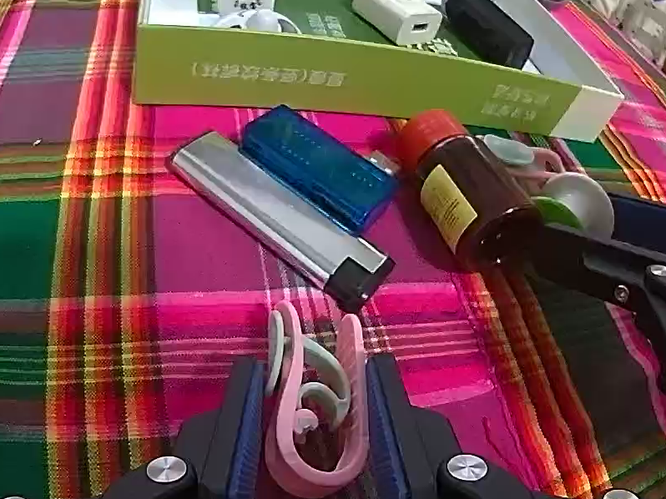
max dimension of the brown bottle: 5.8cm.
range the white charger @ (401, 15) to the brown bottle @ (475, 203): 14.2cm.
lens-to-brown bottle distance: 15.3cm.
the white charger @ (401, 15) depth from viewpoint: 24.8cm.
